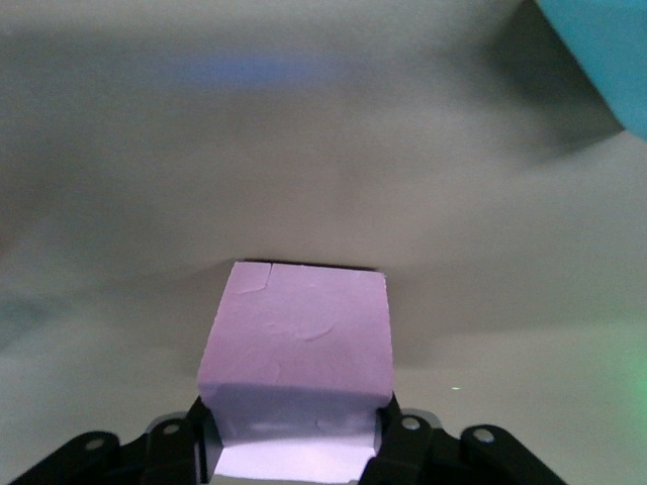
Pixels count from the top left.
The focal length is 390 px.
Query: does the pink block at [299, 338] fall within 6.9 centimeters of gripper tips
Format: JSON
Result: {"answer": true}
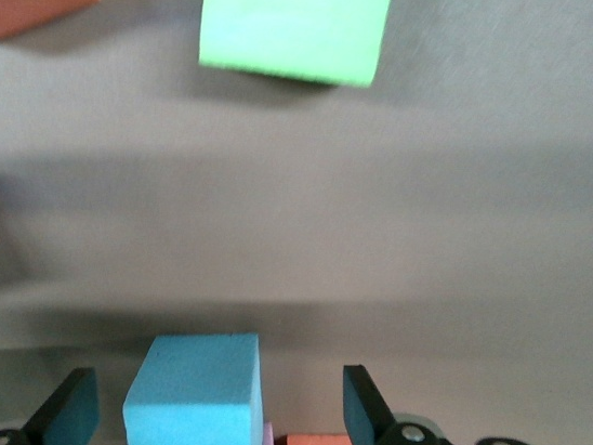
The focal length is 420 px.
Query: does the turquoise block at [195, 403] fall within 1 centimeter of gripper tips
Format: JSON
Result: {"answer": false}
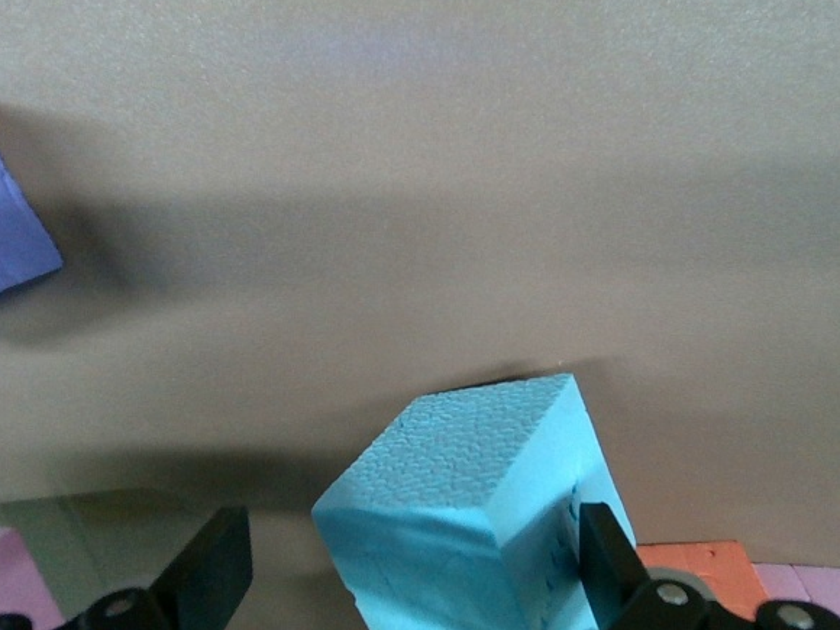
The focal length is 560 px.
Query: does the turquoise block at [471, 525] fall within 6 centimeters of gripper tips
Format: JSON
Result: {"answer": true}
